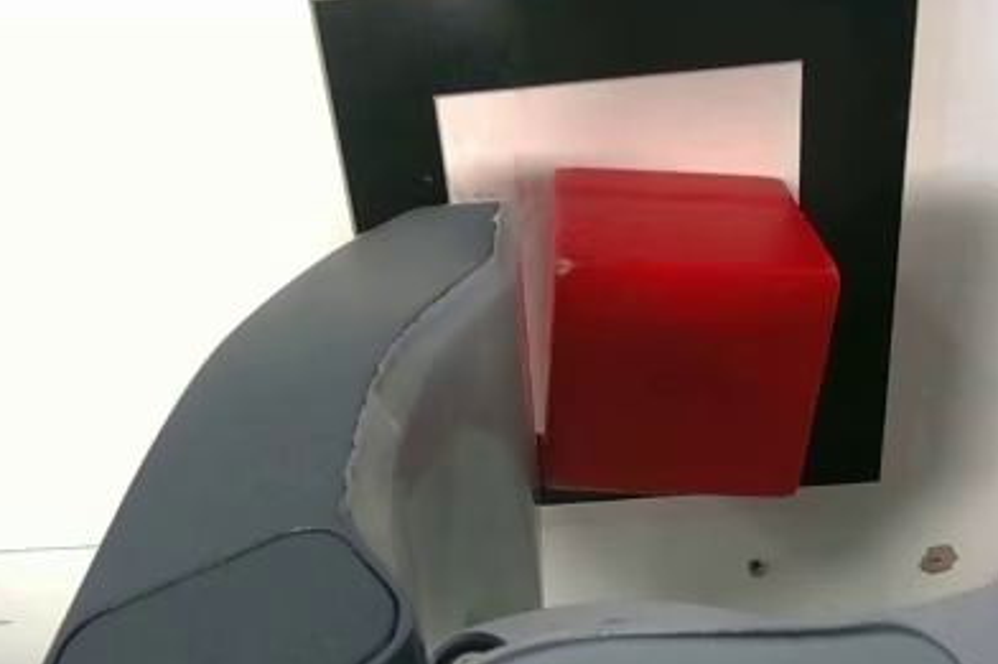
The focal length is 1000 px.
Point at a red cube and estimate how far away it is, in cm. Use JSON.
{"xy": [693, 283], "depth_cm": 14.2}
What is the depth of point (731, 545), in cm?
21.2
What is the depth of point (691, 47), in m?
0.16
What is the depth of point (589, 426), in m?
0.15
